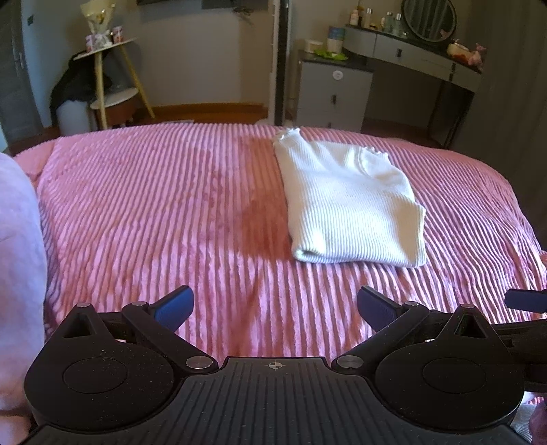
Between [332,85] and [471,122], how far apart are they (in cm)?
95.8

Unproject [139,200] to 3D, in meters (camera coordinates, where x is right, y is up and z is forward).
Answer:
(-0.228, 0.045, 0.389)

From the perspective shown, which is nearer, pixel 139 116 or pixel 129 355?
pixel 129 355

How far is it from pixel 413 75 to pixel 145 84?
1.996 meters

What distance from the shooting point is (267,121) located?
65.48 inches

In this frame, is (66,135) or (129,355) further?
(66,135)

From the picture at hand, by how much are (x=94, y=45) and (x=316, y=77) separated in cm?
141.6

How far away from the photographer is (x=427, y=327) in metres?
0.080

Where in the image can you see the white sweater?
(348, 205)

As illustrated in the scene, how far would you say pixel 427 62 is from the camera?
1032 mm

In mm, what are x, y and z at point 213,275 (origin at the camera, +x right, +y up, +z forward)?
(-75, -59, 304)

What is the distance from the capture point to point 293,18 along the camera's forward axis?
120.5 centimetres

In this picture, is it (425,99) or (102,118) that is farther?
(425,99)

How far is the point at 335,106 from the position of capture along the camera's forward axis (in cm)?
130.1

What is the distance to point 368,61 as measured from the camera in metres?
1.281

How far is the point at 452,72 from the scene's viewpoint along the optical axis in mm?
1037

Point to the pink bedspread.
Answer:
[154, 212]

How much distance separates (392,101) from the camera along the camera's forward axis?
63.03 inches

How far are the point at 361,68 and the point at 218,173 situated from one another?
116.7 centimetres
